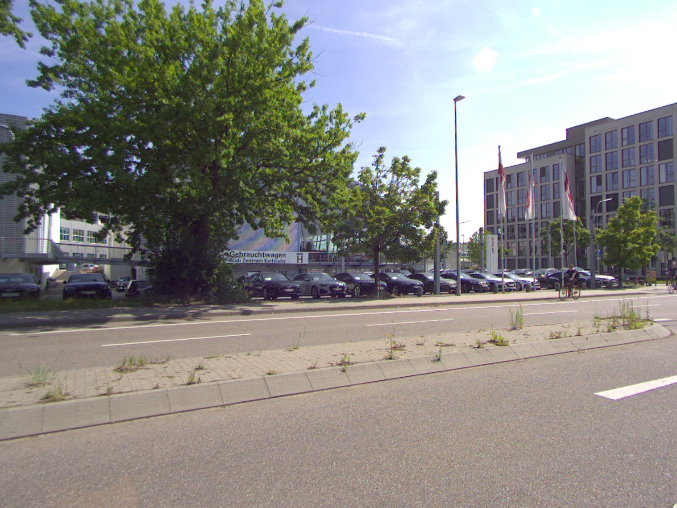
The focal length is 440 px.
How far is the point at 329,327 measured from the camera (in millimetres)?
9888

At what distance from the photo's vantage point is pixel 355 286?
81.3 ft

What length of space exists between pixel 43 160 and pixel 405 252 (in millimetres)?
15429

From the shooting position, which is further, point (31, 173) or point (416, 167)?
point (416, 167)

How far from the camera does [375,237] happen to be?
75.3 ft

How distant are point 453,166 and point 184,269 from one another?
14.7 m

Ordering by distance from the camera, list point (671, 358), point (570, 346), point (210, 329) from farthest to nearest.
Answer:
1. point (210, 329)
2. point (570, 346)
3. point (671, 358)

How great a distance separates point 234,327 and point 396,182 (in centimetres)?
1405

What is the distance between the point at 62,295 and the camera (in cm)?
1584

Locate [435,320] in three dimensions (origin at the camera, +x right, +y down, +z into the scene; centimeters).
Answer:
(245, 162, 1121)

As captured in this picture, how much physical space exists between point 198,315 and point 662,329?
11.4 meters

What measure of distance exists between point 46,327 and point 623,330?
12466 mm

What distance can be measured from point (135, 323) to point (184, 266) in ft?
22.0

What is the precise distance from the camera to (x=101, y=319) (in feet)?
39.8

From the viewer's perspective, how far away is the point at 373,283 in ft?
74.8

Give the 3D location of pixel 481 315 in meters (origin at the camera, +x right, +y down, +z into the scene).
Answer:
(3.93, 1.64, 12.16)

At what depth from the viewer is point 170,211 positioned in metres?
18.5

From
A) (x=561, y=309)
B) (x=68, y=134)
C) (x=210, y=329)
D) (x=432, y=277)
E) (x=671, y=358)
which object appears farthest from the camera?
(x=432, y=277)

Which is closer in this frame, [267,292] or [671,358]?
[671,358]

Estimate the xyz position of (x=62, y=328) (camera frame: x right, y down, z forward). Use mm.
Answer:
(-6534, 1685, 10287)

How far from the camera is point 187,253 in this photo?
697 inches

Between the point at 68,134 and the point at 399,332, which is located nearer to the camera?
the point at 399,332

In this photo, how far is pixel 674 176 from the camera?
6911 cm
